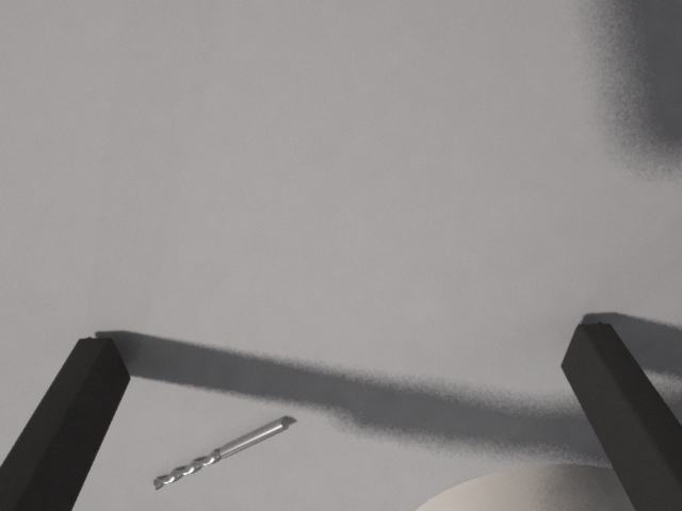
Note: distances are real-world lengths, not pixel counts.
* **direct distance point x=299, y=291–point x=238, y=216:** 2.1cm
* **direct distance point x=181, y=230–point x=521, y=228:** 6.5cm
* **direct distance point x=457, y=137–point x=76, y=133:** 6.2cm
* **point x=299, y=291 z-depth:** 9.4cm
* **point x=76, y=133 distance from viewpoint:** 7.2cm
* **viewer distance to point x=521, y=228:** 8.6cm
